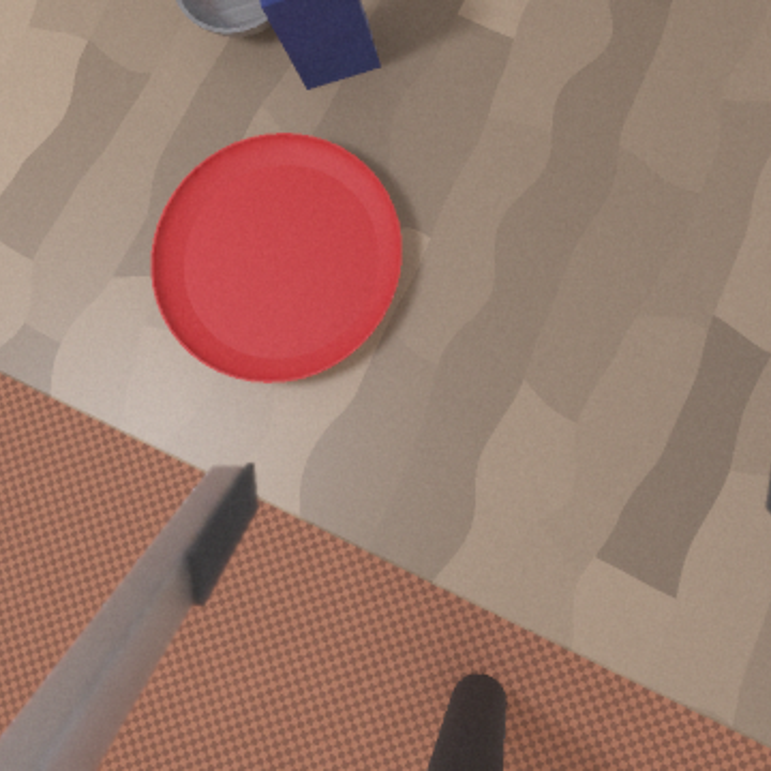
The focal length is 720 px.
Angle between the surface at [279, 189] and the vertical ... 90°
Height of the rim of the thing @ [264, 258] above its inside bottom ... 11 mm
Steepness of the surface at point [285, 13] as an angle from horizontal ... 90°
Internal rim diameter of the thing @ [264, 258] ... 161 mm
